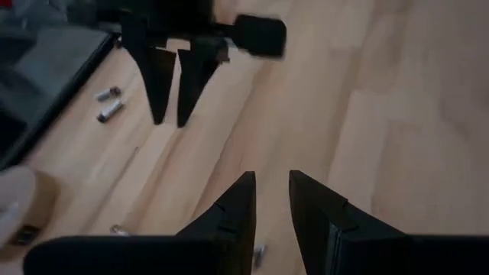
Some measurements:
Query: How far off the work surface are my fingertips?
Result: ~16.8 cm
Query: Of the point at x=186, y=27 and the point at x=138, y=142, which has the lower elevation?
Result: the point at x=138, y=142
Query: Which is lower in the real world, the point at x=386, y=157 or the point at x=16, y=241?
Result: the point at x=386, y=157
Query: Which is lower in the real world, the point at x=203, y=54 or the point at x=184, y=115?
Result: the point at x=184, y=115
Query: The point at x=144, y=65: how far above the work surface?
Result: ~15.3 cm
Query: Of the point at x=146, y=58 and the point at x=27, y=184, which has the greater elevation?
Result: the point at x=146, y=58
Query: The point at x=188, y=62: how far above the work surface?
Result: ~14.8 cm
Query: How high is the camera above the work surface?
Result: ~27.1 cm
